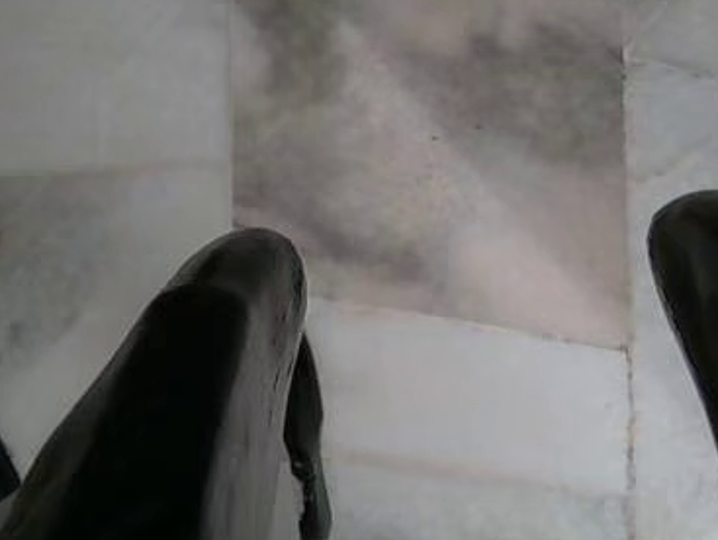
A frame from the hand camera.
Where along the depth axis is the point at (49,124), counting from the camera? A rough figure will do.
Approximately 65cm.
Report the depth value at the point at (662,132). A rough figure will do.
The point at (662,132) sits about 64cm away.
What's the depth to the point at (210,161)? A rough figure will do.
Depth: 64cm.
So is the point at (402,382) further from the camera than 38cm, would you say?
Yes.
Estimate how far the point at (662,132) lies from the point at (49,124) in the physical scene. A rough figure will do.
It comes to 51cm.
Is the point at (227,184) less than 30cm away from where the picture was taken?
No.
